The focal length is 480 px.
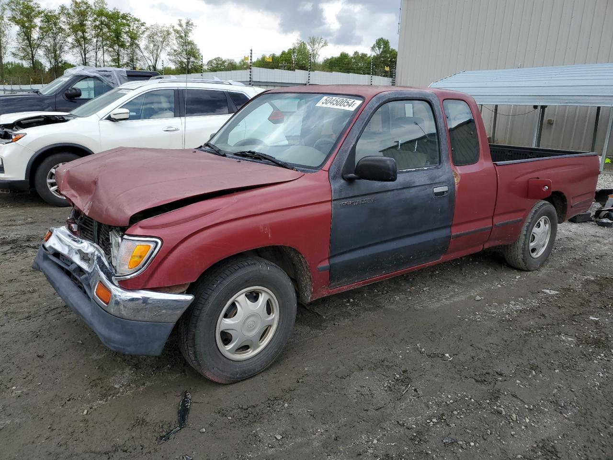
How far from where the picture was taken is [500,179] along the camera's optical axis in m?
4.45

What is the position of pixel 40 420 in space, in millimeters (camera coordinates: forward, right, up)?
(2633, -1451, -1040)

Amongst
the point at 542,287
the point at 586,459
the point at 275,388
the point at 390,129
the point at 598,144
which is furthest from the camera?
the point at 598,144

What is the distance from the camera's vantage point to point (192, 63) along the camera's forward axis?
48719 millimetres

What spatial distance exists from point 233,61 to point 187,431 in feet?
151

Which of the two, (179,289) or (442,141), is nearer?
(179,289)

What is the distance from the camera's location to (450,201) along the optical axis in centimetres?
401

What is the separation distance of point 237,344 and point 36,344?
1.53 metres

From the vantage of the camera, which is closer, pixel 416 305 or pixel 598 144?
pixel 416 305

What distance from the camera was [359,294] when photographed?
14.6ft

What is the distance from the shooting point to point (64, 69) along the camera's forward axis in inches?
1638

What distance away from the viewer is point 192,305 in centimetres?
274

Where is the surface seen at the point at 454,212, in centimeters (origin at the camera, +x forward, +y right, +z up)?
(407, 125, 14)

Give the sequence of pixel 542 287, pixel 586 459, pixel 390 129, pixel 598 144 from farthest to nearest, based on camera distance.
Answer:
pixel 598 144 > pixel 542 287 > pixel 390 129 > pixel 586 459

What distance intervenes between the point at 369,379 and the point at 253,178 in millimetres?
1501

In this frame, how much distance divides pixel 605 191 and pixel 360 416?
19.1ft

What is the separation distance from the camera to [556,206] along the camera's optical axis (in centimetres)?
545

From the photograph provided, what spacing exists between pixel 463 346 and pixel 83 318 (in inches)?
103

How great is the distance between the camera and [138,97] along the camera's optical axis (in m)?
7.58

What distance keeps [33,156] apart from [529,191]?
6.57 meters

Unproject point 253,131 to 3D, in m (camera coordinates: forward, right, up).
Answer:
(3.96, -0.44, 0.81)

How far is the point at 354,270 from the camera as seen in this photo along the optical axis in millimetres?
3514

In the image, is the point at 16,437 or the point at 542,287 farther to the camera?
the point at 542,287
